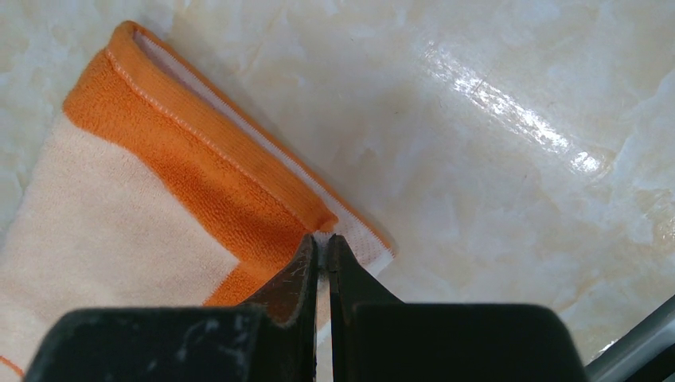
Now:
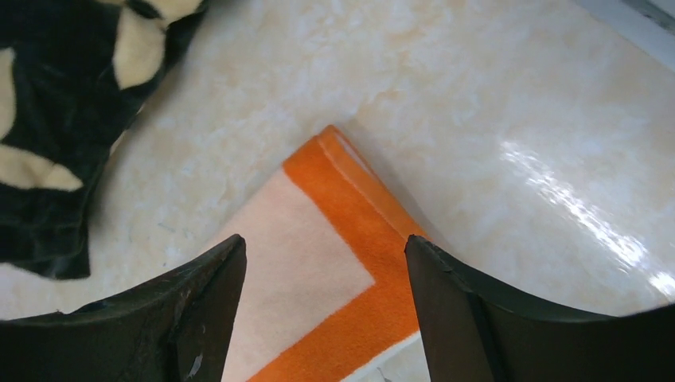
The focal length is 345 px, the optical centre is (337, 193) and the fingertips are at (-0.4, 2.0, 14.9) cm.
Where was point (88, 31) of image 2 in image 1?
out of view
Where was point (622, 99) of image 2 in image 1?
out of view
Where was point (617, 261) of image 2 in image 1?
[597, 183]
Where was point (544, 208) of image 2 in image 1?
[484, 123]
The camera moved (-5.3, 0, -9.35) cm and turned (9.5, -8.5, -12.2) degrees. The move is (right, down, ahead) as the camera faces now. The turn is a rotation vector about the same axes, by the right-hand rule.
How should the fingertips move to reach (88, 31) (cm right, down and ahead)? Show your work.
In image 1: out of view, so can't triangulate
Estimated depth ~ 25.6 cm
Right of the camera ~ -18.8 cm
Down from the camera ~ -12.2 cm
From the fingertips = (right, down, depth) - fingertips = (-18.8, -12.2, 25.6) - (-0.4, 2.0, 14.9) = (-18.4, -14.2, 10.7) cm
Between the fingers? no
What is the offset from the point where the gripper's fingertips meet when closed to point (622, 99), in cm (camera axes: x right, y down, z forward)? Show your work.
In image 1: out of view, so can't triangulate
Estimated depth ~ 21.5 cm
Right of the camera ~ 18.0 cm
Down from the camera ~ -6.0 cm
From the fingertips = (right, down, depth) - fingertips = (18.0, -6.0, 21.5) - (-0.4, 2.0, 14.9) = (18.4, -8.0, 6.6) cm
Between the fingers? no
